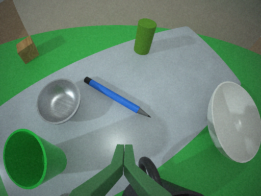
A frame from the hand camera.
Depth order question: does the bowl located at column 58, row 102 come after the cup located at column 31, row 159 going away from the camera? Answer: Yes.
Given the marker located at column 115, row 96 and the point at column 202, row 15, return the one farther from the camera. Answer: The point at column 202, row 15.
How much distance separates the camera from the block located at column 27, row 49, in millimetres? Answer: Roughly 231 millimetres.
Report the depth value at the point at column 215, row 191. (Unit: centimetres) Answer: Roughly 17.4 centimetres.
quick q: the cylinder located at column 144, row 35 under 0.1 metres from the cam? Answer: No.
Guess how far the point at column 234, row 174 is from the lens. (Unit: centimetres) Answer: Roughly 18.9 centimetres.
